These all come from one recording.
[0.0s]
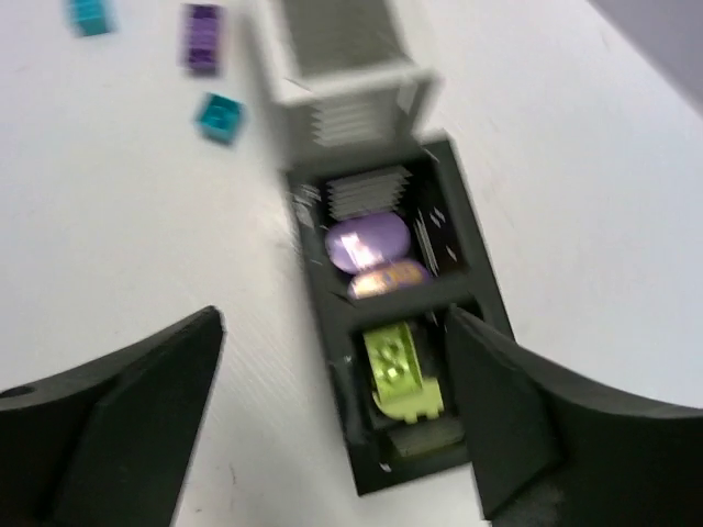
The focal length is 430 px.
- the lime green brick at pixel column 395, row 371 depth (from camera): 31.2 centimetres
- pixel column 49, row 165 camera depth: 38.5 centimetres
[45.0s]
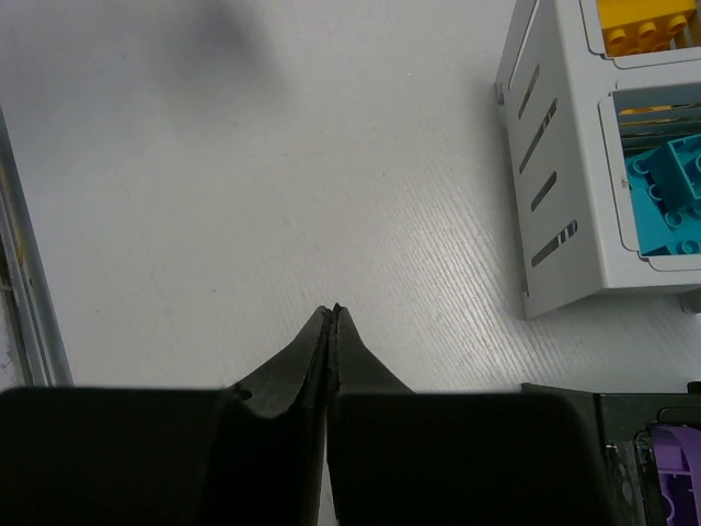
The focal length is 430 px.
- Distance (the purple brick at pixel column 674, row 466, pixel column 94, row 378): 37.9 centimetres
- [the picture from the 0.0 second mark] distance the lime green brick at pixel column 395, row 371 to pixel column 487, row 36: 34.8 centimetres
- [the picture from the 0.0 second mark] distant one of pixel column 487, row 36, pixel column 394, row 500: Pixel column 487, row 36
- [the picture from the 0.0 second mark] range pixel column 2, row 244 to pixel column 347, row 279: 30.6 centimetres
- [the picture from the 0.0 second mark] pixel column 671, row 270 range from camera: 39.2 centimetres
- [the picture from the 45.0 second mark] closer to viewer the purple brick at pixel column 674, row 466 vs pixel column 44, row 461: Pixel column 44, row 461
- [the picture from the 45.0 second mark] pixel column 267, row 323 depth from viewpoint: 32.2 centimetres
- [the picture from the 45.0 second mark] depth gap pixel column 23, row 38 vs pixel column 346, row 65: 7.0 centimetres
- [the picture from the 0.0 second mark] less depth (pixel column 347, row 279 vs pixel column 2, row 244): Pixel column 347, row 279
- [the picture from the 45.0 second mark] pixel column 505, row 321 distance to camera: 29.5 centimetres
